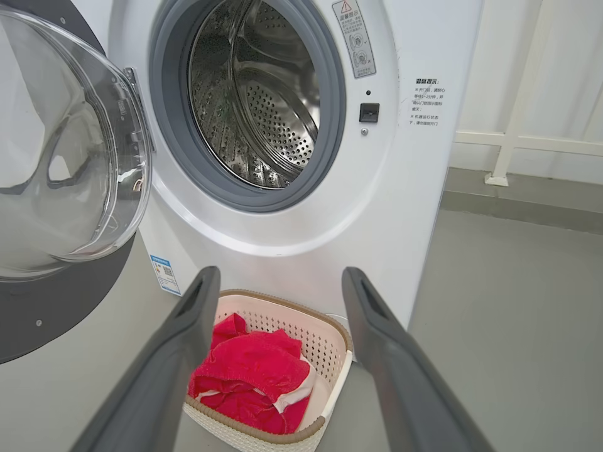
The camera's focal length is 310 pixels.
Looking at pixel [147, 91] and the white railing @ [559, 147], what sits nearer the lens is pixel [147, 91].
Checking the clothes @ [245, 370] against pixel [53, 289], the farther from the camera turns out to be the clothes @ [245, 370].
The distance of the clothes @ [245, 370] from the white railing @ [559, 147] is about 124 centimetres.
